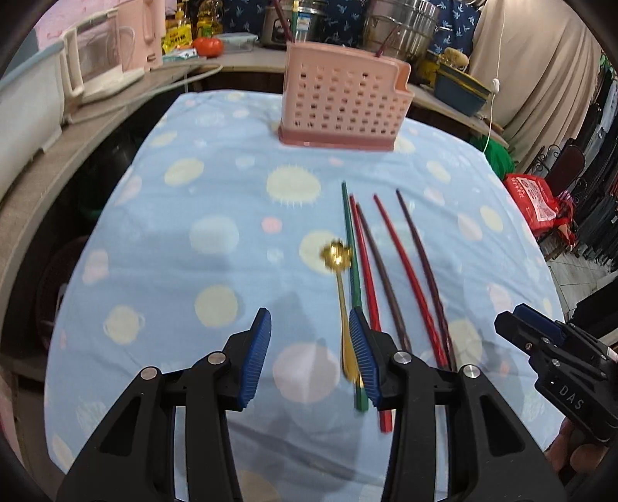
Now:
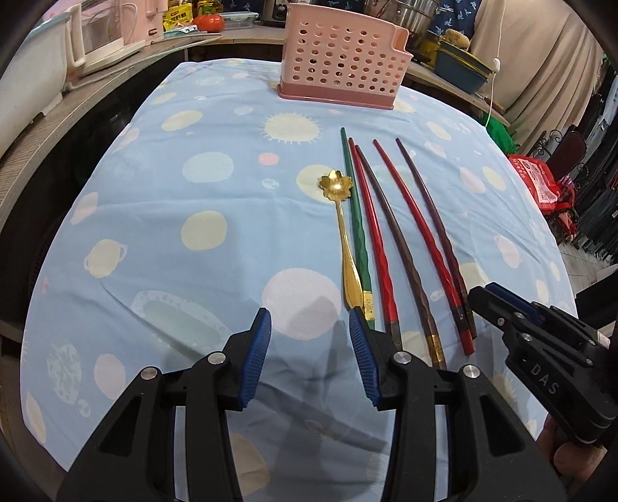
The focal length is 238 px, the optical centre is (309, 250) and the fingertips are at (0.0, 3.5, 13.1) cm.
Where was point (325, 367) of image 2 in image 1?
[326, 424]
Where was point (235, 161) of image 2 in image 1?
[240, 228]
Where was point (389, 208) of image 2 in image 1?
[386, 275]
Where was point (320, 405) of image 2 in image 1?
[322, 452]
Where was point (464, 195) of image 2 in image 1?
[460, 246]
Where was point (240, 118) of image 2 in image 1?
[242, 172]
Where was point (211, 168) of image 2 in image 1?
[217, 238]
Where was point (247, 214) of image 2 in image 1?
[254, 289]
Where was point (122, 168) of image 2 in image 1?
[128, 226]
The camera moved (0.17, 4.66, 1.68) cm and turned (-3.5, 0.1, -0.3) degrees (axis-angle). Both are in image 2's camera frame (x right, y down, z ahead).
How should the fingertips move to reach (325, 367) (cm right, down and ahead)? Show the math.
Same point in image 1: (326, 424)
Lens distortion: too large to triangulate
Depth ≈ 12.5 cm
Right of the camera ≈ 0.9 cm
Down from the camera ≈ 6.7 cm
Offset = (right, down, depth) - fingertips = (0.9, 6.7, 12.5) - (0.0, 3.5, 13.1) = (0.9, 3.2, -0.6) cm
Between the fingers? no
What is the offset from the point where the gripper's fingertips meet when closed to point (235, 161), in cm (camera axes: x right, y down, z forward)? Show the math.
Same point in image 1: (240, 228)
Lens distortion: too large to triangulate
Depth ≈ 20.0 cm
Right of the camera ≈ -6.7 cm
Down from the camera ≈ -8.2 cm
Offset = (right, down, depth) - fingertips = (-6.7, -8.2, 20.0) - (0.0, 3.5, 13.1) = (-6.7, -11.7, 6.9) cm
Between the fingers? no
